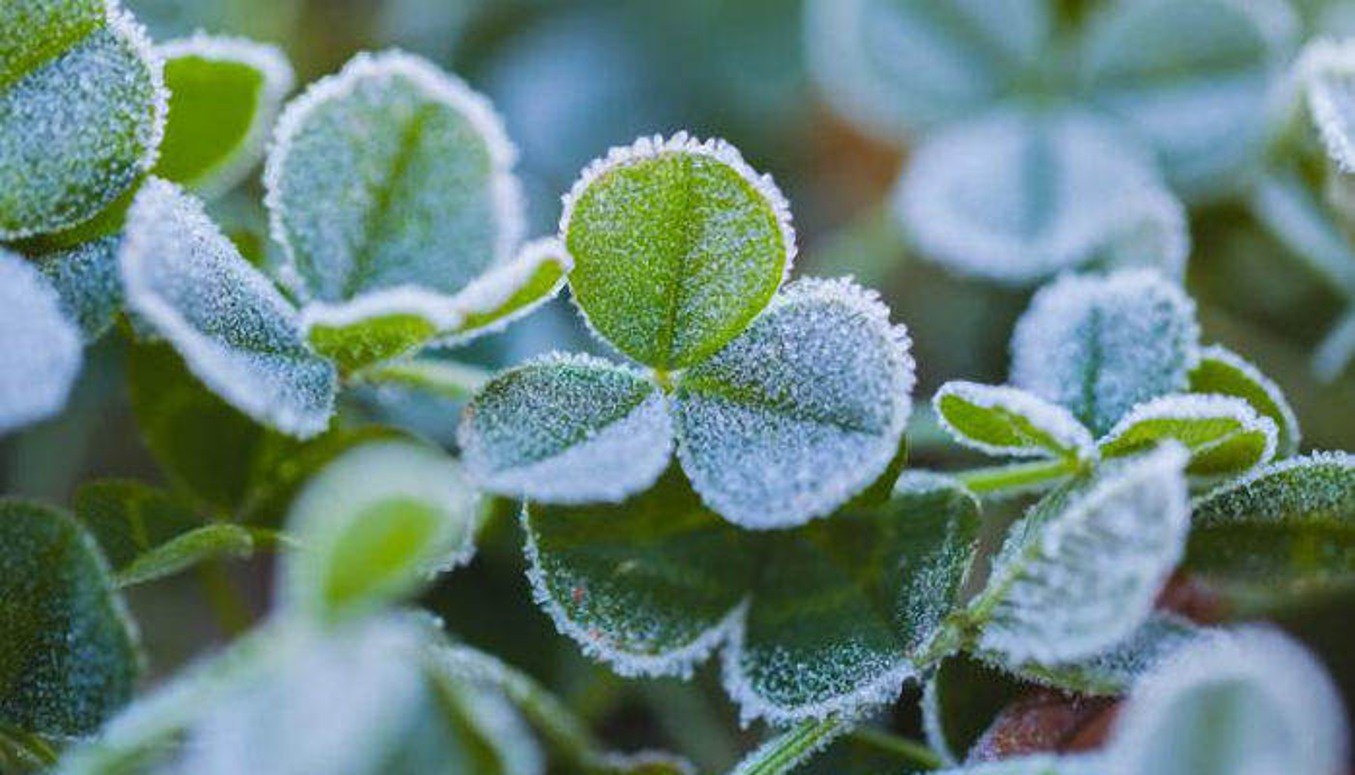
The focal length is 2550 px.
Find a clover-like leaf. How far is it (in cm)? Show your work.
Pixel: (759, 591)
Endpoints: (535, 584), (953, 595)
Size in pixels = √((953 - 535)² + (595 - 584)²) = 418 px
Physical size ≈ 1.8 cm
Distance = focal length · physical size / size in pixels = 2550 · 1.8 / 418 = 11.0 cm
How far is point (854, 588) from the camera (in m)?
0.110
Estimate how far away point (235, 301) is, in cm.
10.3
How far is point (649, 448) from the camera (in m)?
0.101
